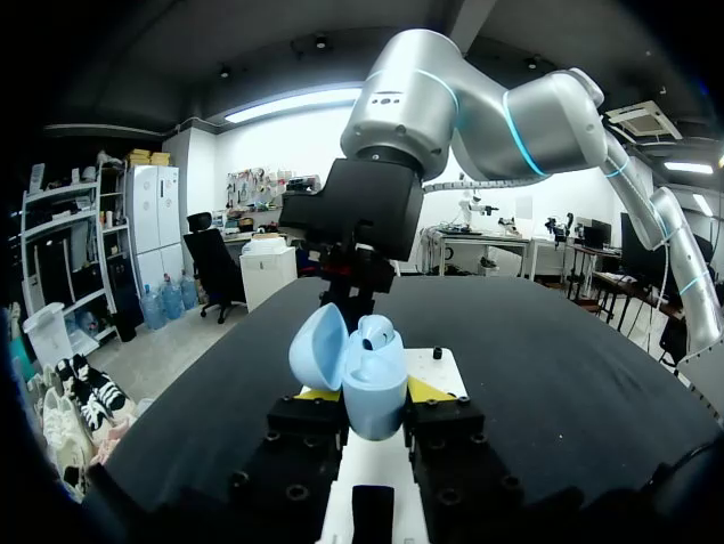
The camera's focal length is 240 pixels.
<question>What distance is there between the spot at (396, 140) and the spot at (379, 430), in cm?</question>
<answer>18.0 cm</answer>
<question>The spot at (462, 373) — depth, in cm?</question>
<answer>23.5 cm</answer>
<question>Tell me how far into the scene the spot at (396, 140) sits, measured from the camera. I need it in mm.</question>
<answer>158 mm</answer>
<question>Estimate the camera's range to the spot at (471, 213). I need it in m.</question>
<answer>2.517 m</answer>
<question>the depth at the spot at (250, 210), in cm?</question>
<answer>313.8 cm</answer>
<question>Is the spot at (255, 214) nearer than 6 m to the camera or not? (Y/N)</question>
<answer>Y</answer>
